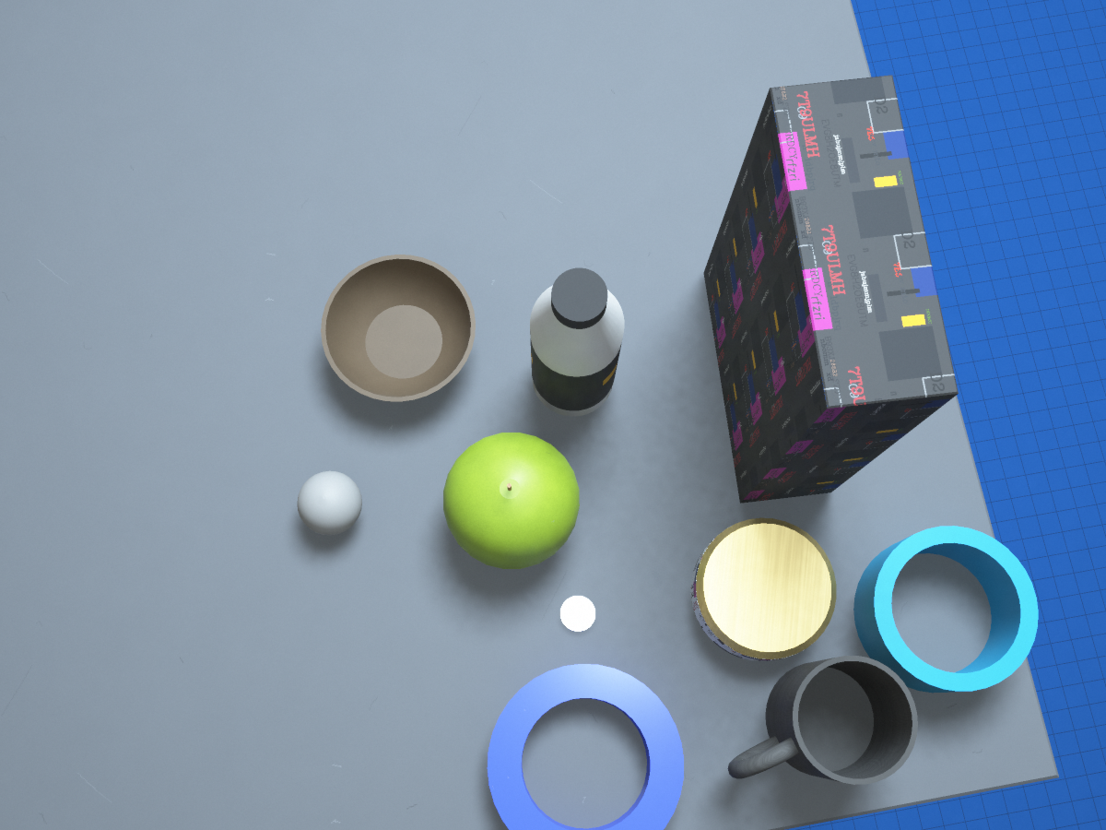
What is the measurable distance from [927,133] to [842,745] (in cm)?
136.8

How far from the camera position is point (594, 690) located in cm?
71.4

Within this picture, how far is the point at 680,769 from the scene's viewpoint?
0.703 meters

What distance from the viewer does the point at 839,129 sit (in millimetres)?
560

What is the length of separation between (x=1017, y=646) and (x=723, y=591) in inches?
6.78

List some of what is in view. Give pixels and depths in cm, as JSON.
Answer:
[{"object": "bowl", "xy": [398, 327], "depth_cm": 78.9}]

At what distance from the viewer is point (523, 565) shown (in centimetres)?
71.2

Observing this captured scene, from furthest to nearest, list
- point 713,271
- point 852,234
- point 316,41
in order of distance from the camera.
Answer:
point 316,41 → point 713,271 → point 852,234

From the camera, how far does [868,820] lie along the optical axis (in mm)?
1617

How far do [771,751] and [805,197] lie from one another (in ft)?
1.000

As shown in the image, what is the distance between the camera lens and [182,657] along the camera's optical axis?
0.741 m

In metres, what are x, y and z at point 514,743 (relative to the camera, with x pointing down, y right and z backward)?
(0.194, -0.023, -0.706)

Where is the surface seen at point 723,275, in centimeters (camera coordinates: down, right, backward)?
(-8.5, 10.5, -73.3)

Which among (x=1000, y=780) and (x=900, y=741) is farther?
(x=1000, y=780)

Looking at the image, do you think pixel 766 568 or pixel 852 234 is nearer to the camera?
pixel 852 234

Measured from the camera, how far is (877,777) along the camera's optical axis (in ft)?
2.119

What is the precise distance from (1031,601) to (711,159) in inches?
13.98

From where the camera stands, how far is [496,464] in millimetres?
696
